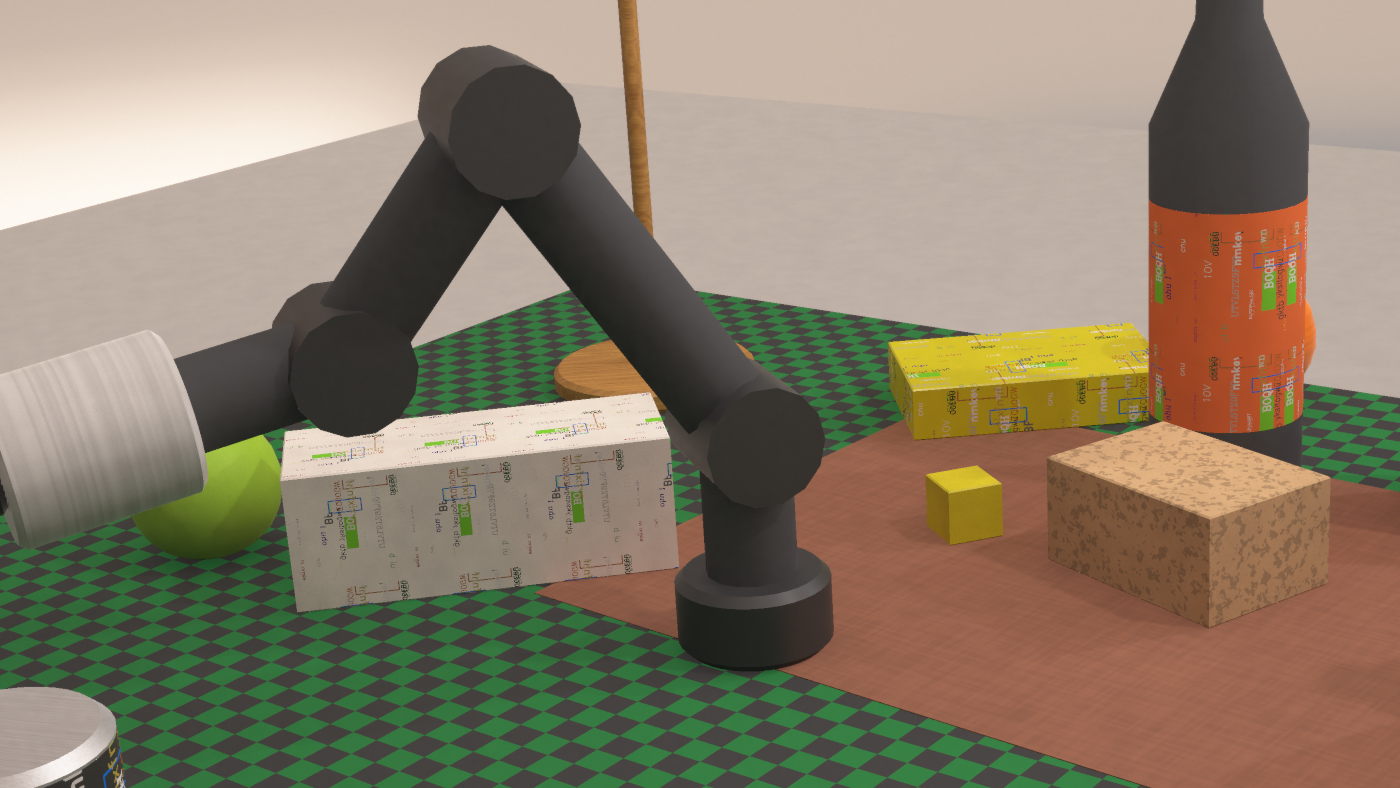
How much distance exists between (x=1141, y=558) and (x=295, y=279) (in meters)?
4.173

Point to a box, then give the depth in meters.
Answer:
(1189, 522), 0.954 meters

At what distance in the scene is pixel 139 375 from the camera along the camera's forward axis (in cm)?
85.9

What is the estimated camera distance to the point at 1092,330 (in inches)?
50.75

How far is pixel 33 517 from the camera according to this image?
0.846m

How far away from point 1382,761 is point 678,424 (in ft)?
1.040

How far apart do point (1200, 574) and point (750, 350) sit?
49.1 centimetres

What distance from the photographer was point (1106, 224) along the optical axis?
4.998 metres

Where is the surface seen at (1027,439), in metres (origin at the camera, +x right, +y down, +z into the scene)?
(0.179, 0.025, 1.205)

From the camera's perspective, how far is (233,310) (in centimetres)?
477.3

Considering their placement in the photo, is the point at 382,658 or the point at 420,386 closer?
the point at 382,658

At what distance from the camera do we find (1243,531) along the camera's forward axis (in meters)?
0.957

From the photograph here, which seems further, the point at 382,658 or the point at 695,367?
the point at 382,658

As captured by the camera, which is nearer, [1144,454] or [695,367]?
[695,367]

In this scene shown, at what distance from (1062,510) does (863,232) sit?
407.3 cm

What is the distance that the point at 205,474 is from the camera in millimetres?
878

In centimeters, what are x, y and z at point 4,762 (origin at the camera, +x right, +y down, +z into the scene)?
(-21.1, 11.2, 66.7)

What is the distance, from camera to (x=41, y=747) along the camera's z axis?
2.216 ft
